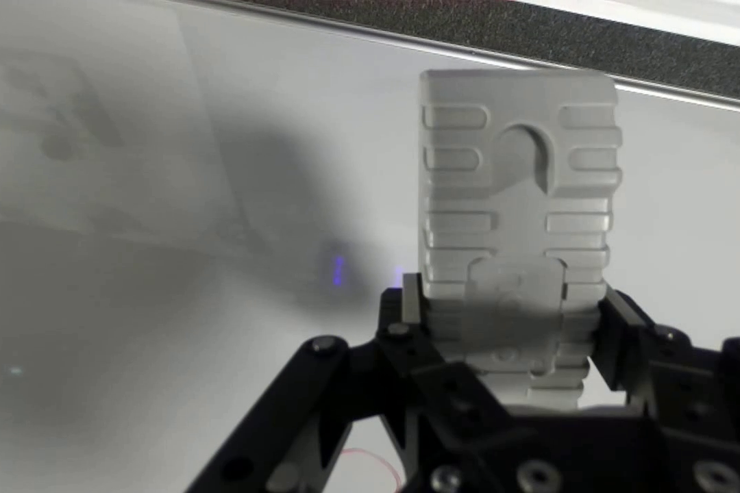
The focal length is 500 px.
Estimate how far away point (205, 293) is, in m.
0.529
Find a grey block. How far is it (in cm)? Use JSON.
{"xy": [517, 226], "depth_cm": 13.9}
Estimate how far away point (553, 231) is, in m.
0.140
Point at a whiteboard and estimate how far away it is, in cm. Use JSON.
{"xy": [719, 226], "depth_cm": 55.8}
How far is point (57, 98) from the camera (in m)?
0.522
